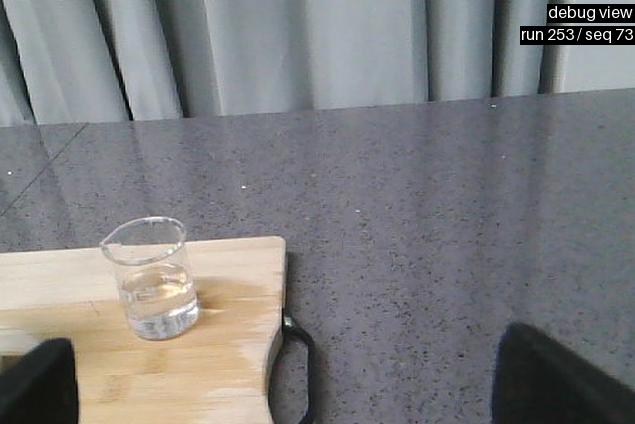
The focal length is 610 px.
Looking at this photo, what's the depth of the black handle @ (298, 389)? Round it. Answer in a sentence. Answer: From the lens, the black handle @ (298, 389) is about 35 centimeters away.
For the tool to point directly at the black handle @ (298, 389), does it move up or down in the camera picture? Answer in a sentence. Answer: To point right at the black handle @ (298, 389), the image-frame shift for the gripper is down.
